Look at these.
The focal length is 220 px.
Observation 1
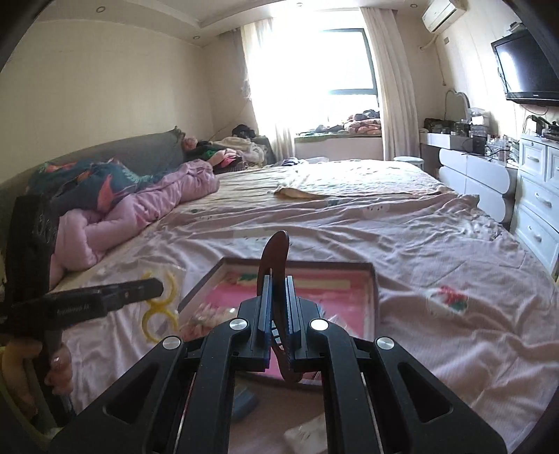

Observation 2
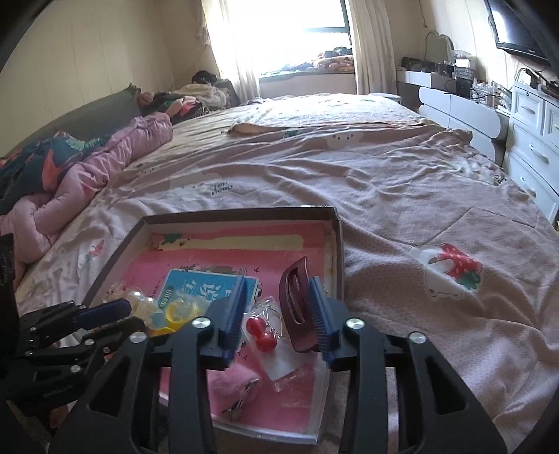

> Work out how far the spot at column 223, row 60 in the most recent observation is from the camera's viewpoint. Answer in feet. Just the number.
6.5
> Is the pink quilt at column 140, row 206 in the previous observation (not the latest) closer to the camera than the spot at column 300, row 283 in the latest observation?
no
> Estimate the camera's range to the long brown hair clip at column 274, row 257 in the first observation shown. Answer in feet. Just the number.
0.4
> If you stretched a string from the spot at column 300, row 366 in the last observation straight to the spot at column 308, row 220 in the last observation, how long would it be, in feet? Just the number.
0.5
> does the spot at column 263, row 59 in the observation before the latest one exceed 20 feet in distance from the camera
no
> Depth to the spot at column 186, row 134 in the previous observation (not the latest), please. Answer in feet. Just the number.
7.9
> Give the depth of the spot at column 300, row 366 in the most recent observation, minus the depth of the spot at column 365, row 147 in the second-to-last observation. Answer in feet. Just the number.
-7.7
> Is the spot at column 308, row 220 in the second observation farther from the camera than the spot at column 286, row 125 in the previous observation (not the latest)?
no
